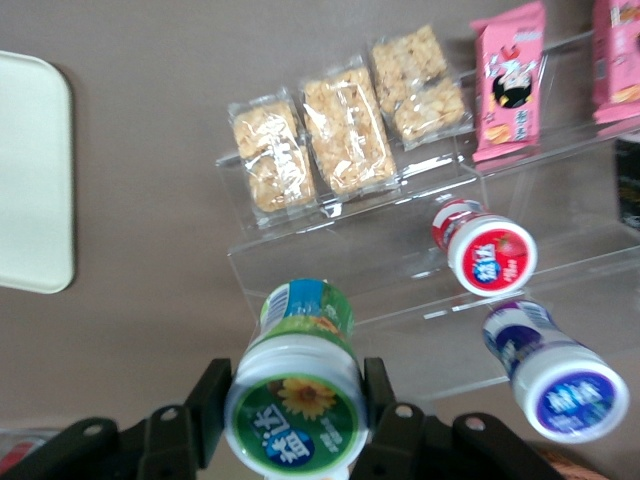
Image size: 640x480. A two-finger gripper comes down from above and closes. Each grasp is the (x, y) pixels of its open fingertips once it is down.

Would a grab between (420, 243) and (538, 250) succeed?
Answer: Yes

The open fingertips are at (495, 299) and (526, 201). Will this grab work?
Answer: Yes

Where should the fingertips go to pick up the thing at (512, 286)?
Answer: [[443, 282], [518, 208]]

